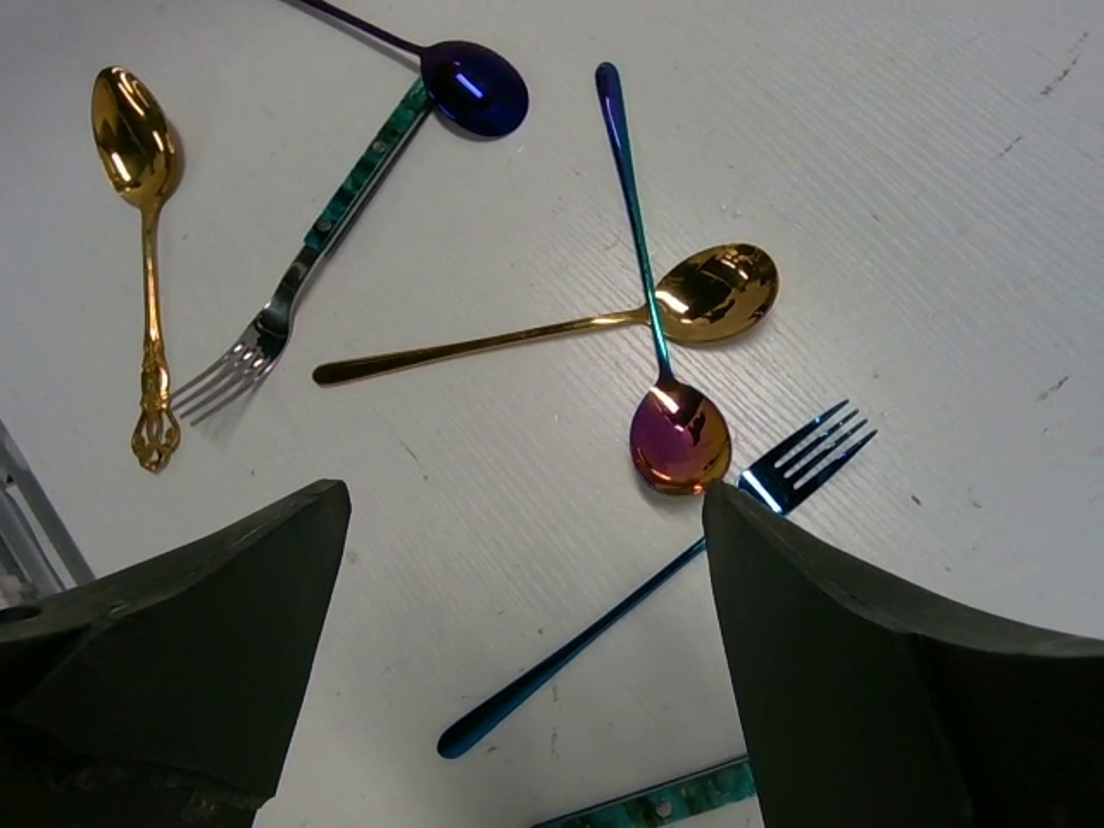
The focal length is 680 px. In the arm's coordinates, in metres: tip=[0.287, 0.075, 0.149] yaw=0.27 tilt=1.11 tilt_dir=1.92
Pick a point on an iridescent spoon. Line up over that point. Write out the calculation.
Iridescent spoon: at (680, 440)
Where the gripper would land: (590, 532)
Error right in the image ≈ 0.037 m
Error up in the image ≈ 0.033 m
Image right, in the arm's axes = (cos(yaw), sin(yaw)) = (cos(0.27), sin(0.27)) = (0.964, 0.267)
Image up, in the arm's axes = (-sin(yaw), cos(yaw)) = (-0.267, 0.964)
Move = error right * image right + error up * image up = 0.037 * (0.964, 0.267) + 0.033 * (-0.267, 0.964) = (0.027, 0.042) m
Target = tip + move = (0.287, 0.075) + (0.027, 0.042) = (0.314, 0.117) m
Distance to move = sqrt(0.027^2 + 0.042^2) = 0.050 m
Lined up before moving (within 0.02 m)? 0.050 >= 0.02, so no
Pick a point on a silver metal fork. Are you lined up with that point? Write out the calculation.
Silver metal fork: at (254, 352)
Where the gripper would land: (590, 532)
Error right in the image ≈ -0.161 m
Error up in the image ≈ 0.086 m
Image right, in the arm's axes = (cos(yaw), sin(yaw)) = (cos(0.27), sin(0.27)) = (0.964, 0.267)
Image up, in the arm's axes = (-sin(yaw), cos(yaw)) = (-0.267, 0.964)
Move = error right * image right + error up * image up = -0.161 * (0.964, 0.267) + 0.086 * (-0.267, 0.964) = (-0.178, 0.040) m
Target = tip + move = (0.287, 0.075) + (-0.178, 0.040) = (0.109, 0.115) m
Distance to move = sqrt((-0.178)^2 + 0.040^2) = 0.182 m
Lined up (within 0.02 m)? 0.182 >= 0.02, so no
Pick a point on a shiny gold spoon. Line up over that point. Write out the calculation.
Shiny gold spoon: at (135, 147)
Where the gripper would land: (590, 532)
Error right in the image ≈ -0.226 m
Error up in the image ≈ 0.191 m
Image right, in the arm's axes = (cos(yaw), sin(yaw)) = (cos(0.27), sin(0.27)) = (0.964, 0.267)
Image up, in the arm's axes = (-sin(yaw), cos(yaw)) = (-0.267, 0.964)
Move = error right * image right + error up * image up = -0.226 * (0.964, 0.267) + 0.191 * (-0.267, 0.964) = (-0.269, 0.124) m
Target = tip + move = (0.287, 0.075) + (-0.269, 0.124) = (0.018, 0.199) m
Distance to move = sqrt((-0.269)^2 + 0.124^2) = 0.296 m
Lined up before moving (within 0.02 m)? 0.296 >= 0.02, so no
